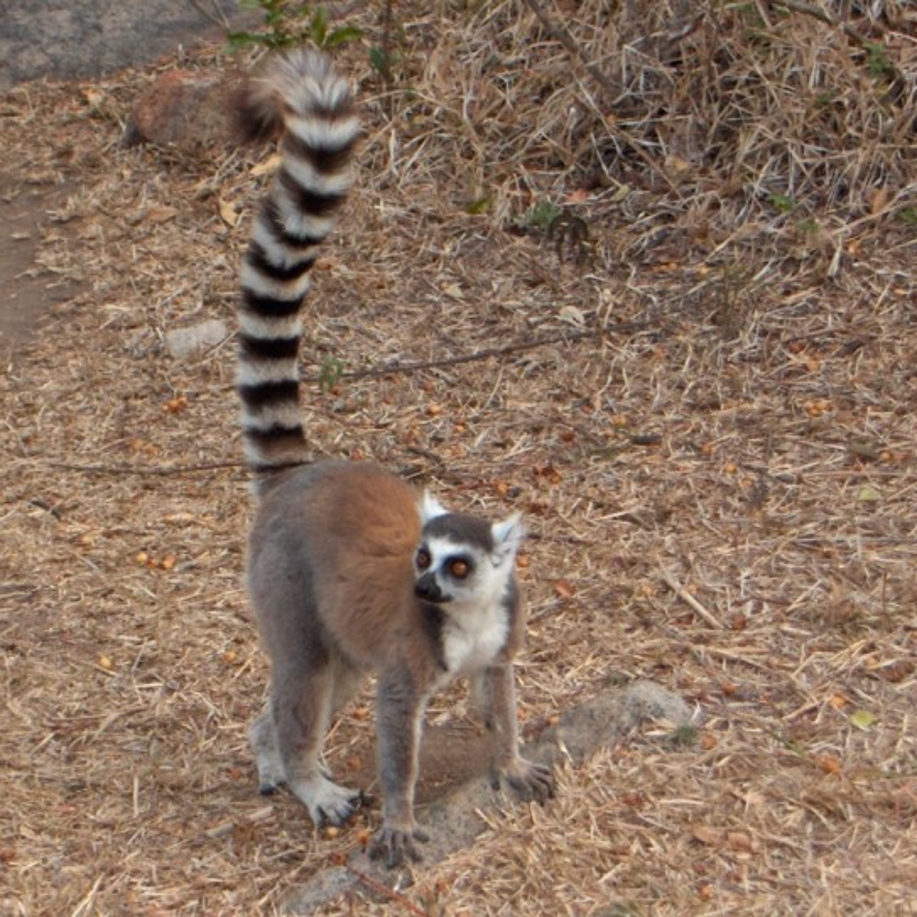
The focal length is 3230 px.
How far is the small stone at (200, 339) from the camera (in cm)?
1277.3
